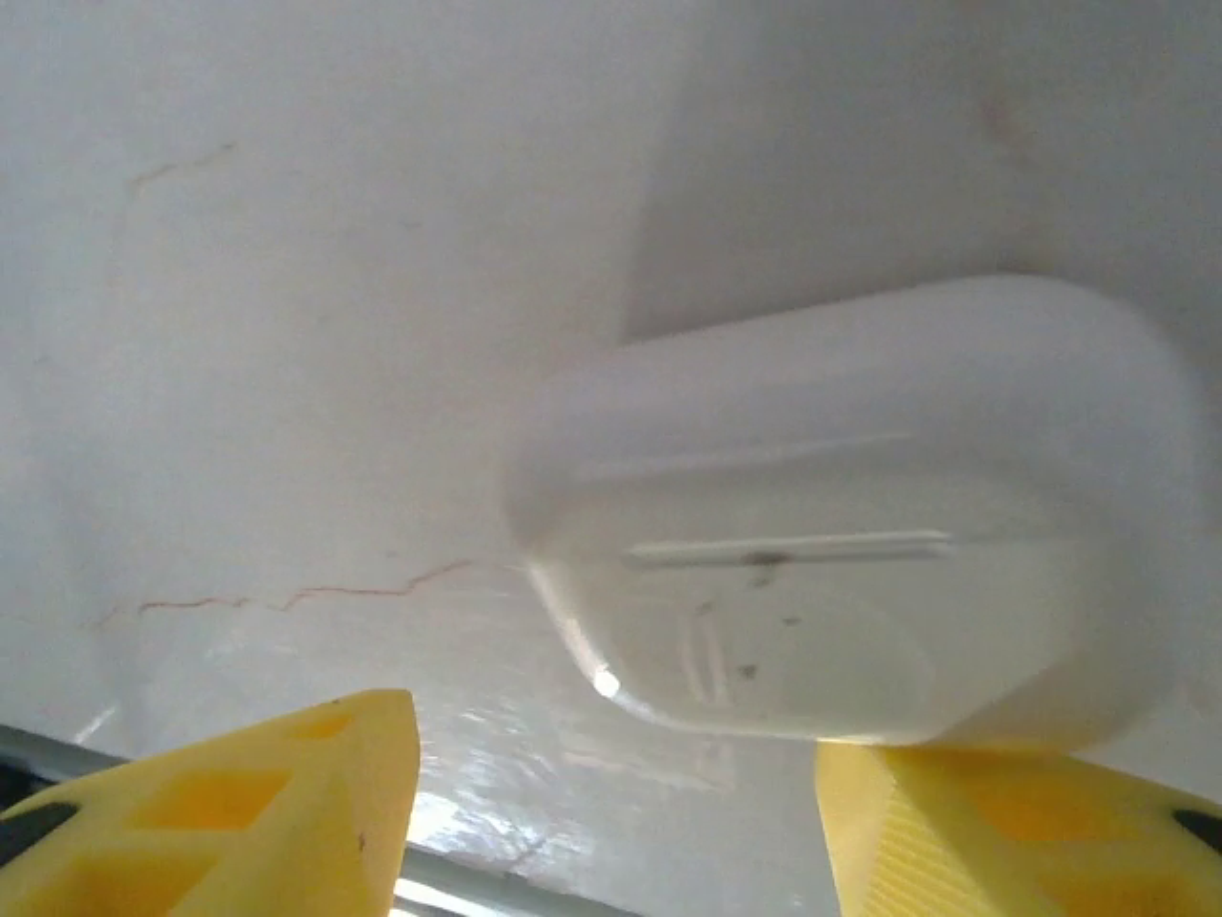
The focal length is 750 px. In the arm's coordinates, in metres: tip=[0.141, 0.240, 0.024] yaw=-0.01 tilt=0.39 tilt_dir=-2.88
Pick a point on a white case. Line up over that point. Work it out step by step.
White case: pixel (860, 516)
Spot straight below the gripper: (652, 654)
Gap right in the image ≈ 0.022 m
Gap up in the image ≈ 0.036 m
Image right, in the arm's axes = (cos(yaw), sin(yaw)) = (cos(-0.01), sin(-0.01)) = (1.000, -0.010)
Image up, in the arm's axes = (-sin(yaw), cos(yaw)) = (0.010, 1.000)
Move = gap right × image right + gap up × image up = 0.022 × (1.000, -0.010) + 0.036 × (0.010, 1.000) = (0.022, 0.036) m
Goal = tip + move = (0.141, 0.240) + (0.022, 0.036) = (0.163, 0.276) m
Distance to move = √(0.022² + 0.036²) = 0.042 m
Lined up before the move (within 0.02 m)? 0.042 ≥ 0.02, so no
